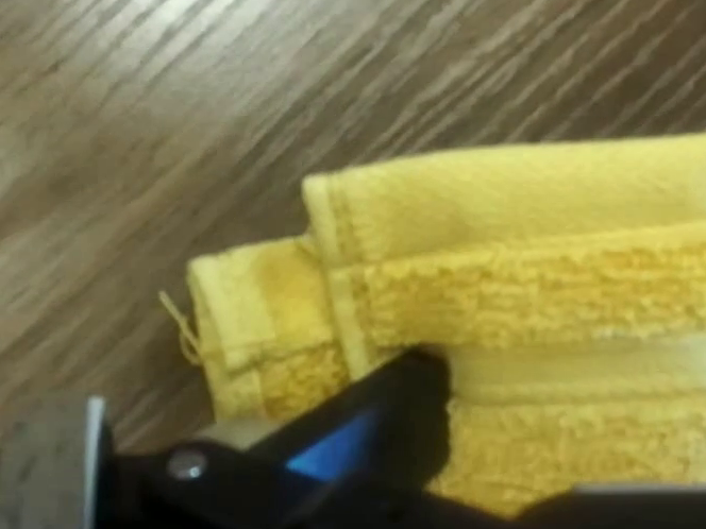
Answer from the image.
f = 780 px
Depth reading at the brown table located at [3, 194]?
around 145 mm

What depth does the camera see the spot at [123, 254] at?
around 148 mm

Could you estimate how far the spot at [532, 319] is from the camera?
around 126 mm

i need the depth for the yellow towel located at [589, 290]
around 124 mm

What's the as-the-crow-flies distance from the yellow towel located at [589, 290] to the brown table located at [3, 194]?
around 102 mm

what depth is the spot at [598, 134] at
around 146 mm

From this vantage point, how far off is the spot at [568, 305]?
around 125 mm

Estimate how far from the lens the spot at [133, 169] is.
around 145 mm

